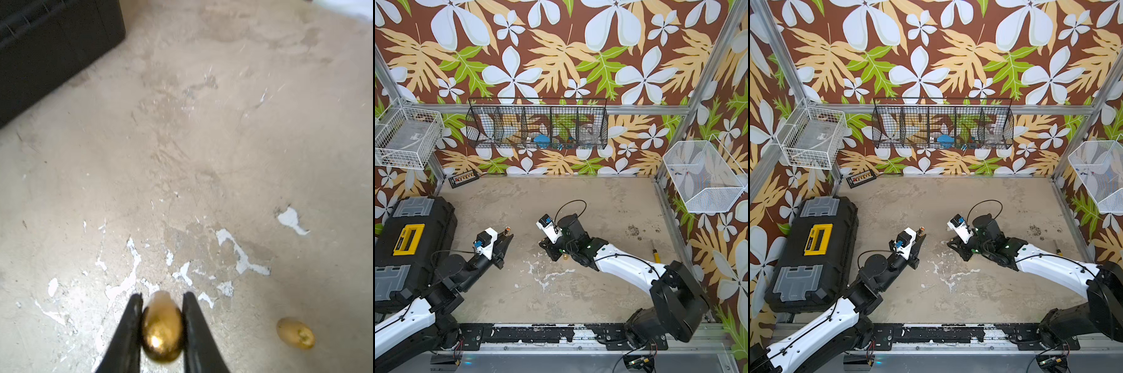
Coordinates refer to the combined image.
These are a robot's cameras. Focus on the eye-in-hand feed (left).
**Depth estimate for the rounded gold cap near (161, 329), please.
1. 0.556 m
2. 0.073 m
3. 0.283 m
4. 0.144 m**
2

